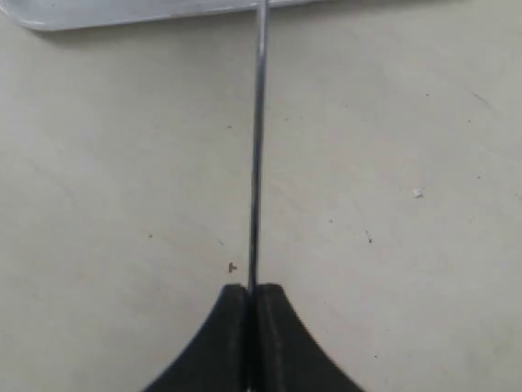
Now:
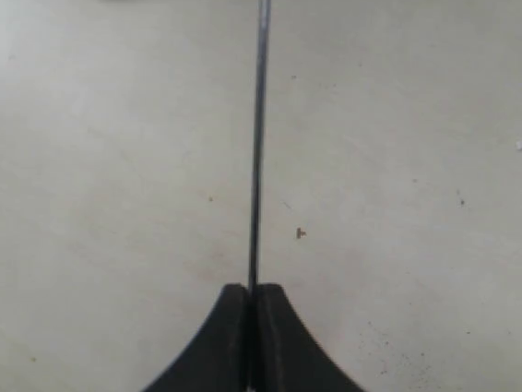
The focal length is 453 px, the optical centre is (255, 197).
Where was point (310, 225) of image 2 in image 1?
[241, 260]
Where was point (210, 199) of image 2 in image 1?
[150, 236]
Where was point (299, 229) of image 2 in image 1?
[231, 263]
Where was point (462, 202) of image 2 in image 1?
[370, 240]
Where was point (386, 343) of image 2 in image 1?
hidden
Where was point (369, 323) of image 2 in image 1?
hidden
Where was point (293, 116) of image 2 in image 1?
[227, 163]
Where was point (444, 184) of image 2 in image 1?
[356, 225]
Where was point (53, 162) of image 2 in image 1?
out of view
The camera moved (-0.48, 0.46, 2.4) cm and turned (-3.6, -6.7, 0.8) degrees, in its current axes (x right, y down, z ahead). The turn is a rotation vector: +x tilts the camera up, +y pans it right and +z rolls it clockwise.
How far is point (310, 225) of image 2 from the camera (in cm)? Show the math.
In image 1: (241, 260)
Lens distortion: small
With the camera's turn undone = (241, 260) rotated by (3.6, 6.7, -0.8) degrees = (295, 231)
Shift in x = 295 - 310 = -15 px
Pixels from centre = 295 - 255 = 40 px
Depth = (focal length * move right - pixels from centre * move ahead) / shift = (453 * (-0.48) - 40 * 2.4) / (-15) = (-217.44 - 96) / (-15) = -313.44 / (-15) = 20.9 cm
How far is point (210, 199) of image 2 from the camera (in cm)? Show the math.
In image 1: (150, 236)
Lens distortion: small
With the camera's turn undone = (150, 236) rotated by (3.6, 6.7, -0.8) degrees = (205, 208)
Shift in y = 208 - 199 = 9 px, too small to triangulate
Depth ≈ 21.3 cm
